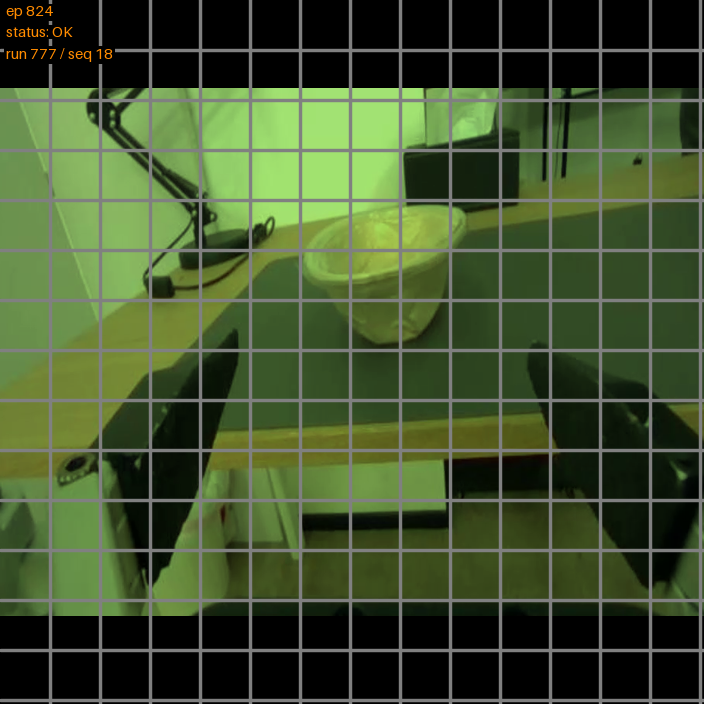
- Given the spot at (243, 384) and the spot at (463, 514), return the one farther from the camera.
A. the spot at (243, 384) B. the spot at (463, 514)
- B
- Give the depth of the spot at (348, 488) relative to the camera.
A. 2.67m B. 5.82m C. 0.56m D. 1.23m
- D
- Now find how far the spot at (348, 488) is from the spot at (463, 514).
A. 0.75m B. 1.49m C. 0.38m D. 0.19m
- C
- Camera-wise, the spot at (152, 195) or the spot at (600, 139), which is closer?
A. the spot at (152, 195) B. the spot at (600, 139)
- A
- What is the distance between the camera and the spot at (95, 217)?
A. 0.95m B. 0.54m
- A
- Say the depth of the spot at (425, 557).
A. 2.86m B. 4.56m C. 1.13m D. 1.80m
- C
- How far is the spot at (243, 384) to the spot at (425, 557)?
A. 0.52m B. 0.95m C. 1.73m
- B
